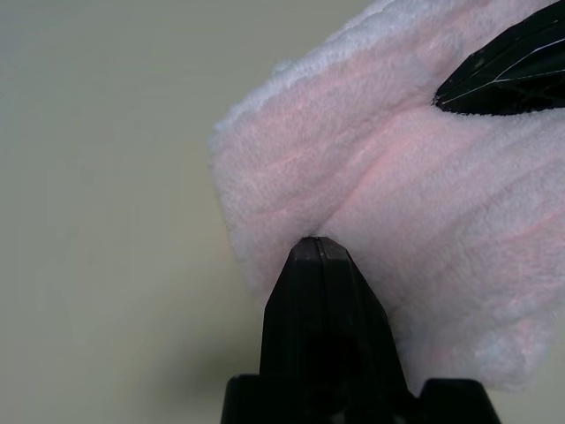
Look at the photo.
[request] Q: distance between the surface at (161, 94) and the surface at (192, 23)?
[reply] About 7.3 centimetres
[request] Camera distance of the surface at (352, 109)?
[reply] About 18.0 centimetres
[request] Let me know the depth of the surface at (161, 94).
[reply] About 21.3 centimetres
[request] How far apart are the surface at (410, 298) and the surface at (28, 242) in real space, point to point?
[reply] About 19.0 centimetres
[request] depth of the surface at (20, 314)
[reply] About 15.5 centimetres
